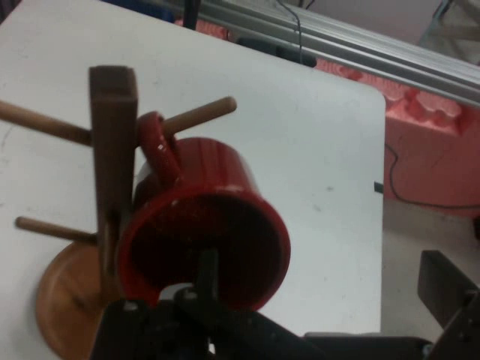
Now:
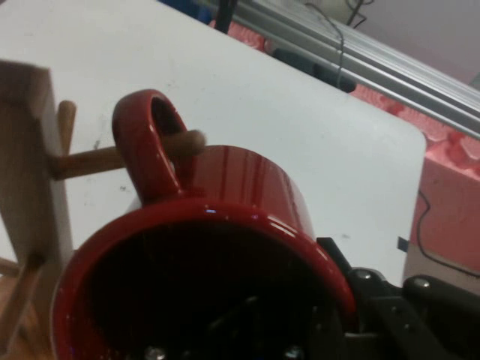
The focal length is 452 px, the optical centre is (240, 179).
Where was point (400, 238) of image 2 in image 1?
[376, 183]
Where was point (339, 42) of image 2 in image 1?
[296, 23]
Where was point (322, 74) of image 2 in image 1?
[285, 54]
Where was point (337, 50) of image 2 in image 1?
[295, 31]
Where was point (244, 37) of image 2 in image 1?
[208, 31]
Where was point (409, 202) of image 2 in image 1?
[378, 153]
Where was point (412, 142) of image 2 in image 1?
[373, 101]
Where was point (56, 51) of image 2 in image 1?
[51, 68]
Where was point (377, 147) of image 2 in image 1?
[344, 110]
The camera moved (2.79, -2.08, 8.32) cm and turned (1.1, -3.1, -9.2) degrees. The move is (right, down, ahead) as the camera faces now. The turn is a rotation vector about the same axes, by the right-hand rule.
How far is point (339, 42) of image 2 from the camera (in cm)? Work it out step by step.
In image 1: (296, 23)
Lens distortion: small
Without the rotation = (296, 23) rotated by (-1.1, 3.1, 9.2) degrees = (344, 44)
Parallax in x = 344 − 339 = 5 px, too small to triangulate
Depth by eye ≈ 82.8 cm
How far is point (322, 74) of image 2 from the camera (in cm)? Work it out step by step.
In image 1: (285, 54)
Lens distortion: small
Without the rotation = (285, 54) rotated by (-1.1, 3.1, 9.2) degrees = (328, 73)
Parallax in x = 328 − 322 = 6 px, too small to triangulate
Depth by eye ≈ 94.8 cm
